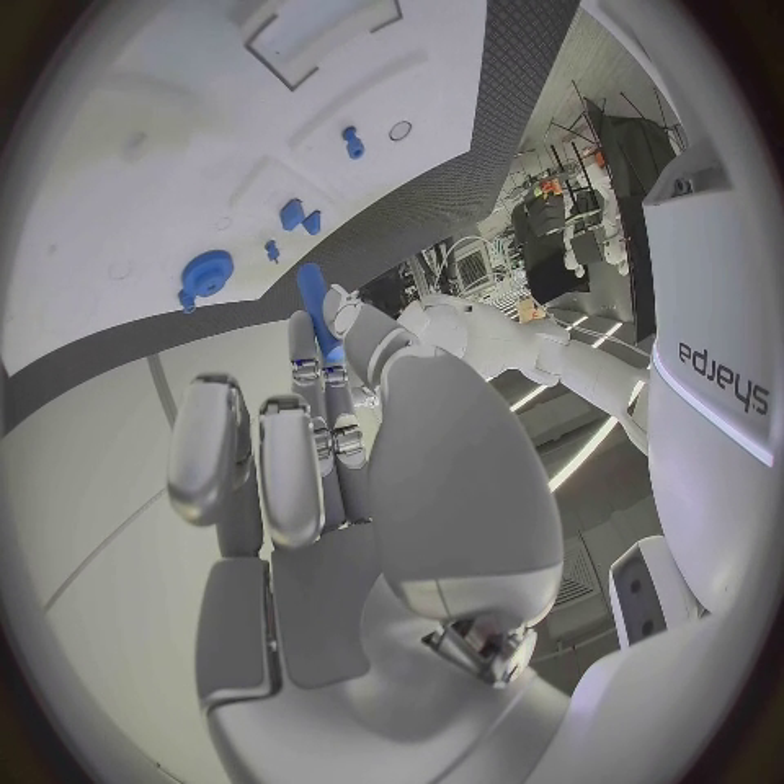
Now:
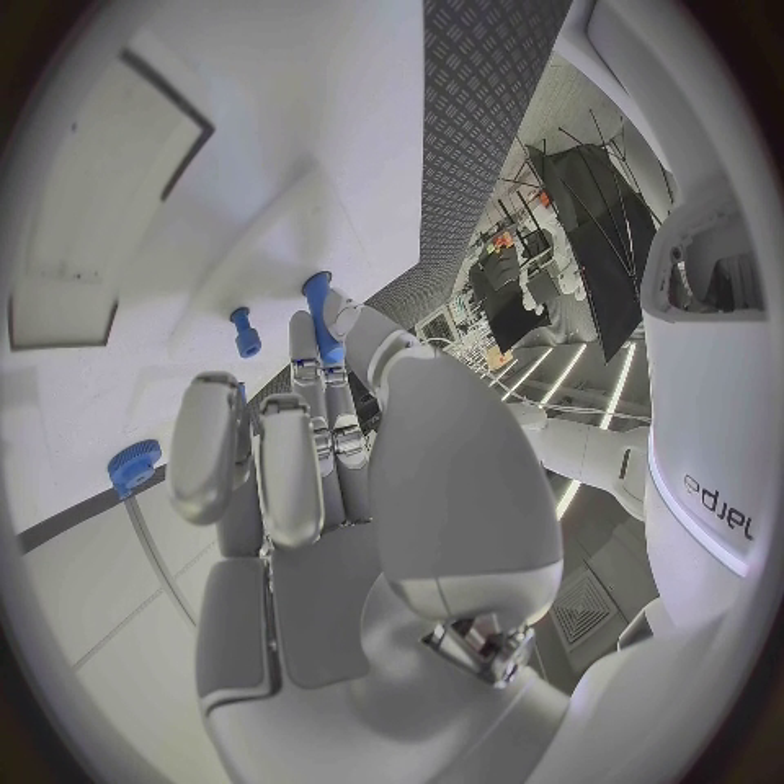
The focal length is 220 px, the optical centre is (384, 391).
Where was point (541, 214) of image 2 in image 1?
[595, 174]
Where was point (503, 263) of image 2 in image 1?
[549, 211]
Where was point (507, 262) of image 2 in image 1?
[552, 210]
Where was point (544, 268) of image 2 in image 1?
[591, 231]
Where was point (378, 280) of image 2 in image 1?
[436, 155]
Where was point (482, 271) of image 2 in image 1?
[526, 215]
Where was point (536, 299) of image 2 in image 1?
[578, 260]
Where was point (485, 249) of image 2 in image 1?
[532, 191]
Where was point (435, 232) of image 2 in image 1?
[484, 129]
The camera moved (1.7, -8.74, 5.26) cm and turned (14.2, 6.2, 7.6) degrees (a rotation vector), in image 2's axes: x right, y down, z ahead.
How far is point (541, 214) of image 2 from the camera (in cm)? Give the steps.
In image 1: (595, 174)
Lens distortion: too large to triangulate
Depth by eye ≈ 166.5 cm
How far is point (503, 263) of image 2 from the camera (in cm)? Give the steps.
In image 1: (549, 211)
Lens distortion: too large to triangulate
Depth by eye ≈ 153.2 cm
